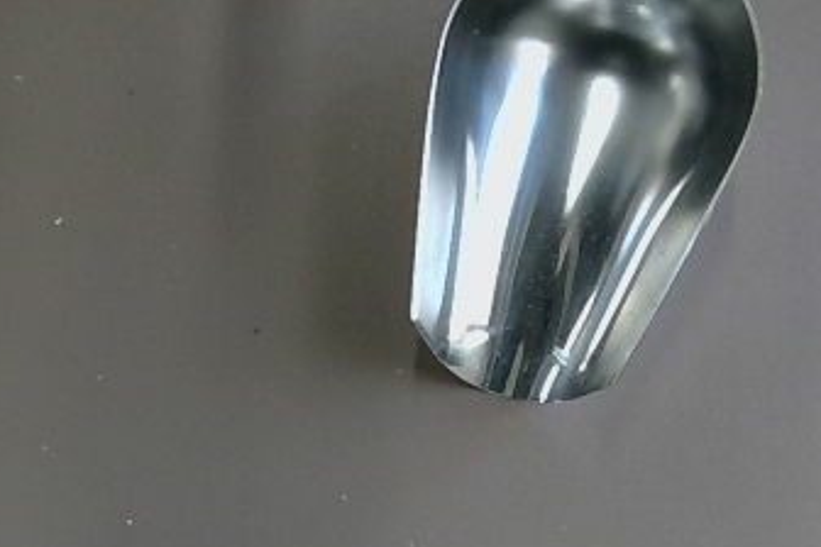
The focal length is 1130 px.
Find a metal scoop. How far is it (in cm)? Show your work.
Location: (597, 59)
Edge pixels: (435, 75), (749, 120)
Size in pixels = sqrt((749 - 435)**2 + (120 - 75)**2) = 317 px
True size ~ 9.5 cm
Distance = focal length * true size / size in pixels = 1130 * 9.5 / 317 = 33.9 cm
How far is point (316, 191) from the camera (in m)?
0.38
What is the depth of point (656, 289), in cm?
34.0
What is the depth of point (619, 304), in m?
0.34
